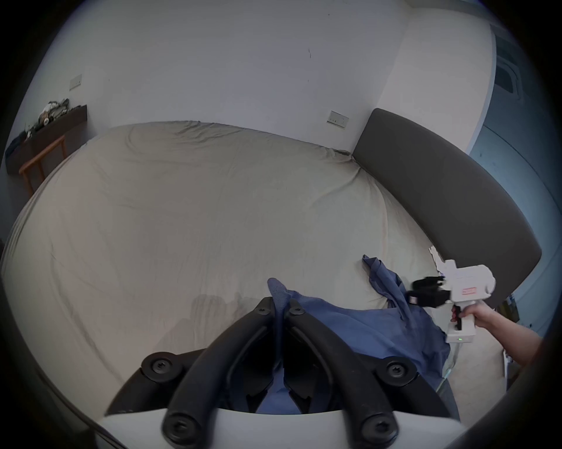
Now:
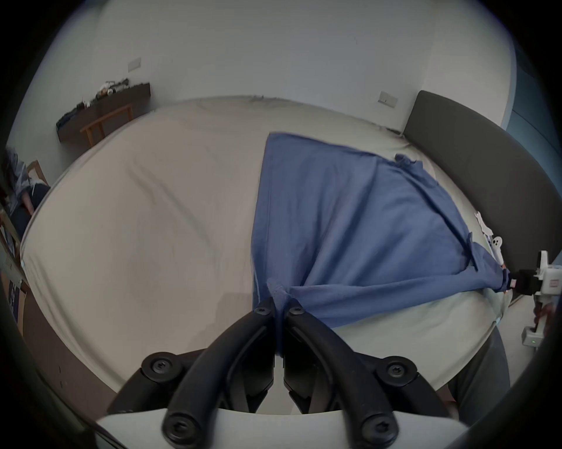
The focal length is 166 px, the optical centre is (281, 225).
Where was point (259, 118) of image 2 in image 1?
[178, 170]
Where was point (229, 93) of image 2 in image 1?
[163, 118]
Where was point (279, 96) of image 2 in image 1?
[217, 121]
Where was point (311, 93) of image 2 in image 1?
[253, 117]
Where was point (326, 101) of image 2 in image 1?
[269, 124]
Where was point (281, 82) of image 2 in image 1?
[219, 105]
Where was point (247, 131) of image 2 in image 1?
[156, 205]
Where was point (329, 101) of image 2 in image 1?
[272, 125]
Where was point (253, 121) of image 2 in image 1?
[169, 178]
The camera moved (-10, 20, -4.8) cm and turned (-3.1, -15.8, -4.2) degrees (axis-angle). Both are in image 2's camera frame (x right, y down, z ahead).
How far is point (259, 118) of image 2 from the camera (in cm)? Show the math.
Same point in image 1: (178, 170)
Lens distortion: too large to triangulate
Estimated depth: about 57.7 cm
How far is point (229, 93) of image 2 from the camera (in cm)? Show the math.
Same point in image 1: (163, 118)
Lens distortion: too large to triangulate
Estimated depth: about 97.2 cm
